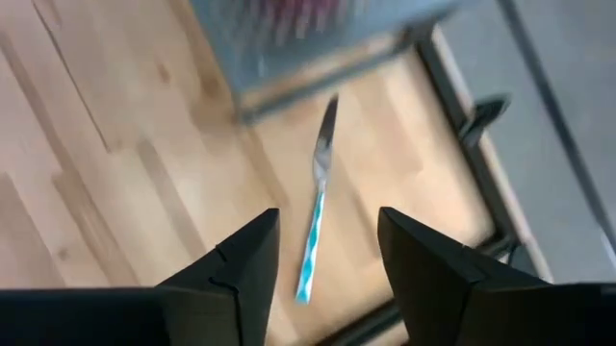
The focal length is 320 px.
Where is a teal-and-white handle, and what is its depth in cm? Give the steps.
Pixel: (304, 287)
Opposite edges: (302, 303), (321, 187)
Size in pixels = √((321 - 302)² + (303 - 187)²) = 118 px
Physical size ≈ 12.5 cm
Distance = focal length × physical size / size in pixels = 320 × 12.5 / 118 = 33.9 cm
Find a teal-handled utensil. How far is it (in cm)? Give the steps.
Pixel: (321, 161)
Opposite edges: (304, 303), (329, 102)
Size in pixels = √((329 - 304)² + (303 - 102)²) = 203 px
Physical size ≈ 22.2 cm
Distance = focal length × physical size / size in pixels = 320 × 22.2 / 203 = 35.0 cm
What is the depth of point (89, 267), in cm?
30.6
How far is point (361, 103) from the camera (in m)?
0.365
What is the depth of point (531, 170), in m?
1.397
